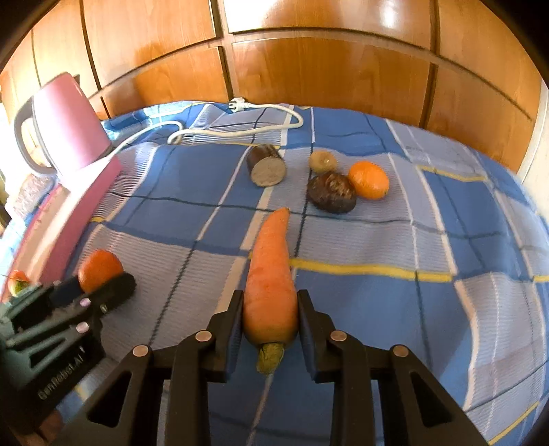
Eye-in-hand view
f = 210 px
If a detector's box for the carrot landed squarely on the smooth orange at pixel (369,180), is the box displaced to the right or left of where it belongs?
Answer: right
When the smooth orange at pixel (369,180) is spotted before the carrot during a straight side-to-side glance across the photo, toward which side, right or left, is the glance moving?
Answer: left
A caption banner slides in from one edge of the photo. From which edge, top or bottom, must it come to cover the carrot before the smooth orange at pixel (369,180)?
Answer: bottom
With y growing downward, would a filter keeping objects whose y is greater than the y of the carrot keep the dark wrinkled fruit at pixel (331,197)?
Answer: no
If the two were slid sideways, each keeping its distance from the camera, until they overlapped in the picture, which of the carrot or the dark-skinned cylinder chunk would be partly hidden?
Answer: the dark-skinned cylinder chunk
